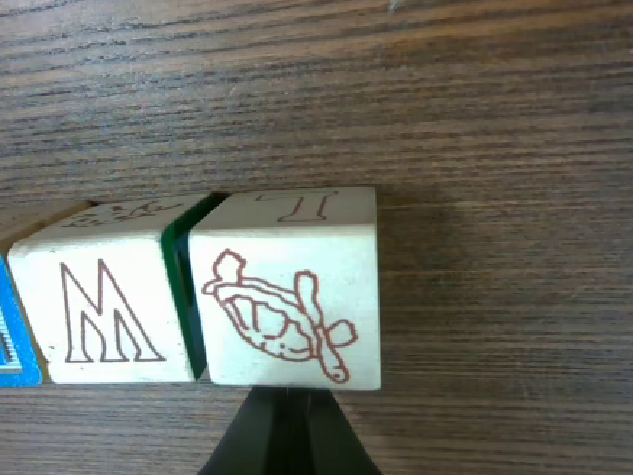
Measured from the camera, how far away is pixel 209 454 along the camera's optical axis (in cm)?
12.7

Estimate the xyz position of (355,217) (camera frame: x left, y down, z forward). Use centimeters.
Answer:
(-0.6, -0.3, 7.4)

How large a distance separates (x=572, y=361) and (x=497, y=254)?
0.03 metres

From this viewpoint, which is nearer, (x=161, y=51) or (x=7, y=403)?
(x=161, y=51)

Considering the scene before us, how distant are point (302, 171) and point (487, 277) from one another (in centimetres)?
4.5

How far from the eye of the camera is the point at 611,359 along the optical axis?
10.3cm

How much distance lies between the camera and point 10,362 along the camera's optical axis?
3.43 inches

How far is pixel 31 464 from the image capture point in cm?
13.9

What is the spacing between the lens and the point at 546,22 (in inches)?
3.28

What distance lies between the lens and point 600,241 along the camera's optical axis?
95 millimetres

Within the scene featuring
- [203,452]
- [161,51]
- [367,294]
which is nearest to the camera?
[367,294]

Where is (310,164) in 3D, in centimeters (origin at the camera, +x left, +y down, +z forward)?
(0.1, -1.5, 9.7)

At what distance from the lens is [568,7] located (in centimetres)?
8.2

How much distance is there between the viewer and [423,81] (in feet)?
0.29

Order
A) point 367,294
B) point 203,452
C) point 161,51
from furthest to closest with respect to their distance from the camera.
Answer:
point 203,452, point 161,51, point 367,294

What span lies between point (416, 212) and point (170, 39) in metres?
0.06

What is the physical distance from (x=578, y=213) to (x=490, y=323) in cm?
2.9

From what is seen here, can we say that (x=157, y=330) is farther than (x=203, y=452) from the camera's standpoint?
No

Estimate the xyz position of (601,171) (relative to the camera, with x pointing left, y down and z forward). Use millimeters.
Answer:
(-54, -12, 90)

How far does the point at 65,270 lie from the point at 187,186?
0.107 ft

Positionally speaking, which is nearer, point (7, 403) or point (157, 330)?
point (157, 330)

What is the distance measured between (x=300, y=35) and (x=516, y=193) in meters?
0.05

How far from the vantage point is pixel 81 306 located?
0.08 m
